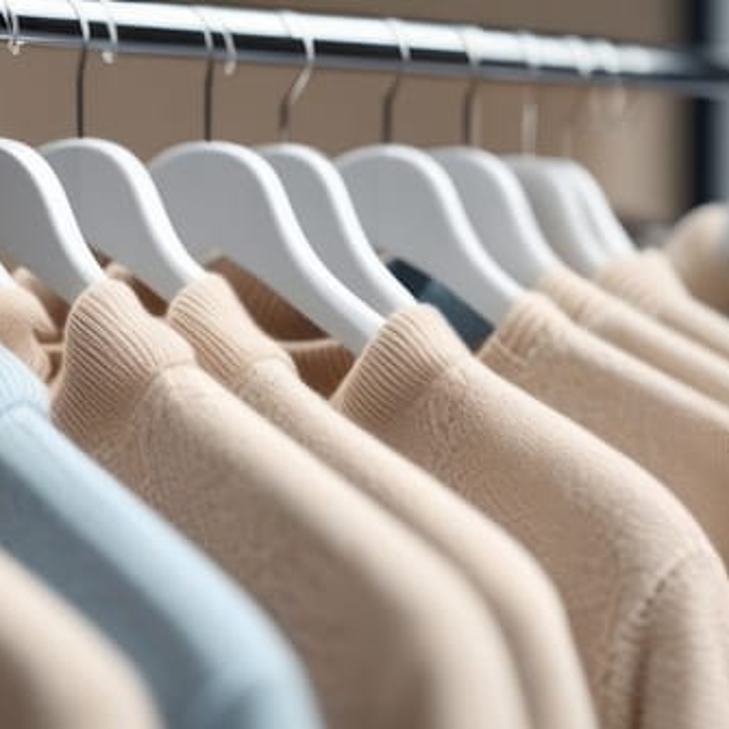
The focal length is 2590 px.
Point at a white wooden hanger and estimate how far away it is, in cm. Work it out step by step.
Position in the image: (255, 231)
Endpoints: (166, 151), (371, 338)
Size in pixels = sqrt((371 - 166)**2 + (338 - 151)**2) = 277 px
Real size ~ 17.1 cm
Distance from the camera = focal length * real size / size in pixels = 2590 * 17.1 / 277 = 159.9 cm
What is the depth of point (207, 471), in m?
1.275
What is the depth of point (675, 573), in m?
1.358
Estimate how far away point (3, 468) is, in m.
1.219
